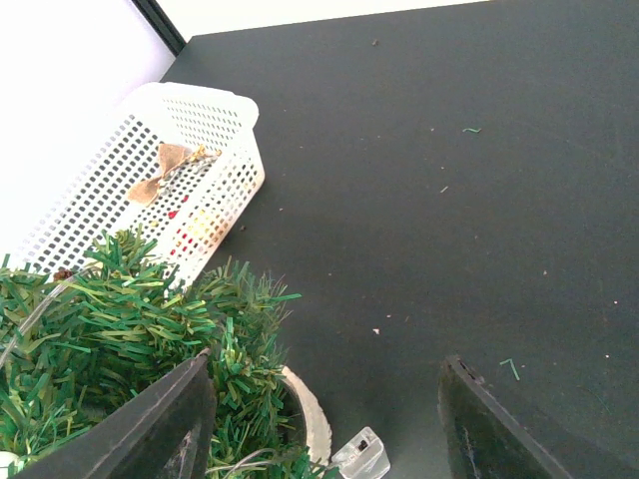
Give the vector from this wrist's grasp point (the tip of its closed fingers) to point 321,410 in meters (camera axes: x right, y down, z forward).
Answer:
(0.003, 0.115, 0.243)

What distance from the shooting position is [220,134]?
517 mm

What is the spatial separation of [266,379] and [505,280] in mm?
248

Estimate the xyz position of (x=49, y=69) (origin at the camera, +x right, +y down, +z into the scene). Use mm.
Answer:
(-459, -296, 666)

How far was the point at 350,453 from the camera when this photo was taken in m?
0.257

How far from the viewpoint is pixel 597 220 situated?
13.13 inches

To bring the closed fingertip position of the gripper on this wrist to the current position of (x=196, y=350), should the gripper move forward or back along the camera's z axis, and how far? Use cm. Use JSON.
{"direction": "forward", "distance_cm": 7.9}

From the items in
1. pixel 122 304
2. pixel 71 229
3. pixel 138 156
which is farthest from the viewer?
pixel 138 156

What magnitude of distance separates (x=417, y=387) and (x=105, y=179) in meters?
0.495

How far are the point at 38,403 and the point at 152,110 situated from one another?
51.3 centimetres

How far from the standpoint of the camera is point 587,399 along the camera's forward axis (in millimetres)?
278

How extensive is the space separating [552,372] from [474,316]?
6.9 centimetres

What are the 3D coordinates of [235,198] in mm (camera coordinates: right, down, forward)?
(-96, -51, 467)

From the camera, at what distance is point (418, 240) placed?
1.279 feet

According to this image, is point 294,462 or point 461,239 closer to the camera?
point 294,462

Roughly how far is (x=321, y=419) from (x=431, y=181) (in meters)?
0.262

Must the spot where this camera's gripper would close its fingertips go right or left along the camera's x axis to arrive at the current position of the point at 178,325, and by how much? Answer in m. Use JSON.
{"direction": "left", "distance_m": 0.063}

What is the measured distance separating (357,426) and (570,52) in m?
0.453

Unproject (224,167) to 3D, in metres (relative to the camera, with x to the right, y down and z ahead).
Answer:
(-0.096, -0.077, 0.410)

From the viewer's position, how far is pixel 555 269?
32.8 cm

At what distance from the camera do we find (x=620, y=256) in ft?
1.028

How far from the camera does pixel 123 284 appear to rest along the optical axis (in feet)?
0.533

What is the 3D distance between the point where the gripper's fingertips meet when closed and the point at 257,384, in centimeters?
9.4

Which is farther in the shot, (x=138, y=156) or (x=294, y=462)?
(x=138, y=156)

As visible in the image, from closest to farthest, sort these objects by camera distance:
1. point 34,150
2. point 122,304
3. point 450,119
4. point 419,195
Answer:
point 122,304 → point 419,195 → point 450,119 → point 34,150

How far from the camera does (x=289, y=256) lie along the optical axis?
44.3 centimetres

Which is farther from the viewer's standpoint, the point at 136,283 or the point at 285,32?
the point at 285,32
